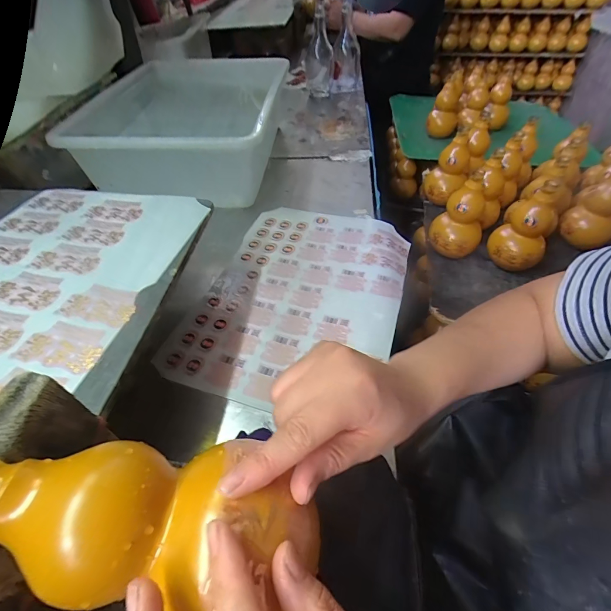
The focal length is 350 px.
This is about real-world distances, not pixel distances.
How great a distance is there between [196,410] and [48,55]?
81.0 centimetres

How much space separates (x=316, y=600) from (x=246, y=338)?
33.8 centimetres

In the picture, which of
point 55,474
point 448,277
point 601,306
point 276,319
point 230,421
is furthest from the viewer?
point 448,277

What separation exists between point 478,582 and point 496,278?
1.799 feet

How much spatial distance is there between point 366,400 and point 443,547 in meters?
0.219

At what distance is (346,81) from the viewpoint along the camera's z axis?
1.063 m

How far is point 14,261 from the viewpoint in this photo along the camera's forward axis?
380 mm

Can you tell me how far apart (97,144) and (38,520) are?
59.3 centimetres

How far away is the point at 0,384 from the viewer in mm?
278

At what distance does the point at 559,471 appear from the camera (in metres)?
0.205

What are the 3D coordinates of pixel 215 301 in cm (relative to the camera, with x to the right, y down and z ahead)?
(-13.2, -0.6, 50.6)

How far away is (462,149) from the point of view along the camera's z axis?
0.747m

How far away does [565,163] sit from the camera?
634 mm

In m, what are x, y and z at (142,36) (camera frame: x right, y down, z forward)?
(-0.541, -0.891, 1.147)

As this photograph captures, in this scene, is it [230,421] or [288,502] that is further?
[230,421]

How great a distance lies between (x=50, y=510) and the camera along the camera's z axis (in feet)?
0.522

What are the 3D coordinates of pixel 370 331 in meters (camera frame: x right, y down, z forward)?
(0.085, 0.033, 0.449)

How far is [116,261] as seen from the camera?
381 millimetres

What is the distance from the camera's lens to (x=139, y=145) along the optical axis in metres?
0.564

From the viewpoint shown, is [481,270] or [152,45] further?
[152,45]

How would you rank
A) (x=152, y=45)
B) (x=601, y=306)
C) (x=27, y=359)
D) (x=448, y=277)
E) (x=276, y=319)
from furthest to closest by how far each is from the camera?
(x=152, y=45)
(x=448, y=277)
(x=276, y=319)
(x=27, y=359)
(x=601, y=306)

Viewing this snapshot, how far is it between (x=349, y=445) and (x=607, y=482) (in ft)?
0.415

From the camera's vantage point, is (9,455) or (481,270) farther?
(481,270)
